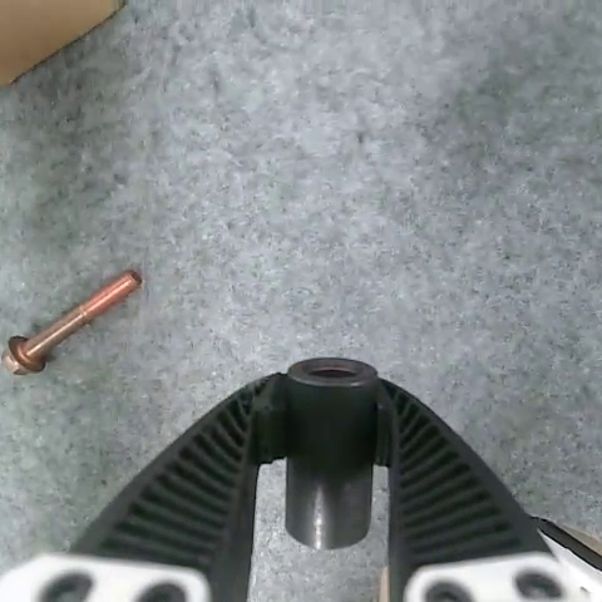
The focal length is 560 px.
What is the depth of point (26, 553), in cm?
29.2
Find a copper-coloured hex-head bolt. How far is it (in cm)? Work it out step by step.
Pixel: (26, 354)
Endpoints: (5, 366), (138, 288)
Size in pixels = √((138 - 5)² + (366 - 288)²) = 154 px
Real size ≈ 7.1 cm
Depth = focal length × real size / size in pixels = 560 × 7.1 / 154 = 25.8 cm
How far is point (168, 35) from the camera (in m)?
0.258
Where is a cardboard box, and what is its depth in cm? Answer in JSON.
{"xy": [1, 38], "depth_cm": 24.0}
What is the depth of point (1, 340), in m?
0.284
